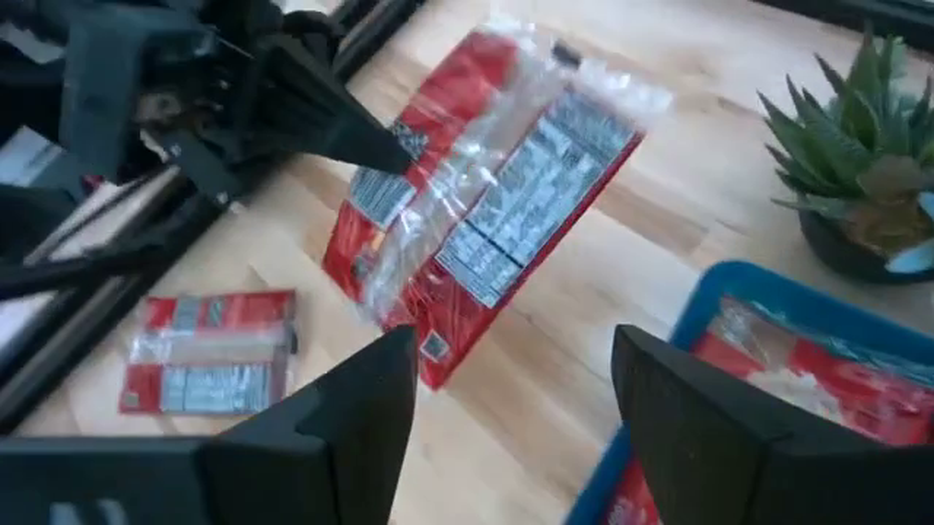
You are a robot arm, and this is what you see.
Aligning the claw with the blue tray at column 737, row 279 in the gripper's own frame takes 14.7 cm to the right and 5.0 cm down.
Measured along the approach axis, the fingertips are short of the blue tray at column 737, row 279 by 16.0 cm.
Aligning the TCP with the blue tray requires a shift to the right.
